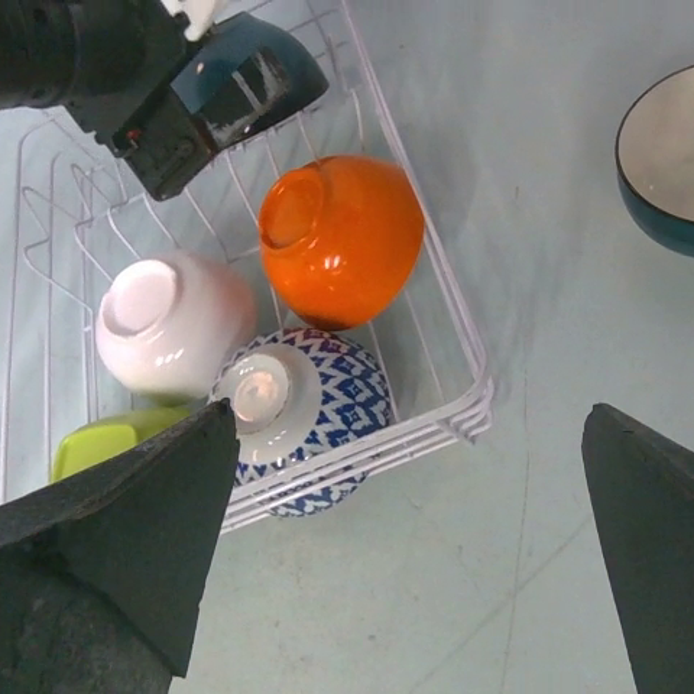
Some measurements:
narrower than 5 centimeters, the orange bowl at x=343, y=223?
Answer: no
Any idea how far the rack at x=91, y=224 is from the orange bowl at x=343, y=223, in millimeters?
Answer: 335 millimeters
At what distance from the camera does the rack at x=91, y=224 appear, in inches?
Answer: 22.3 inches
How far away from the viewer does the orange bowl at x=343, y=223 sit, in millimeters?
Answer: 354 millimeters
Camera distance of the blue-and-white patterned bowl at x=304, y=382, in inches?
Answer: 13.3 inches
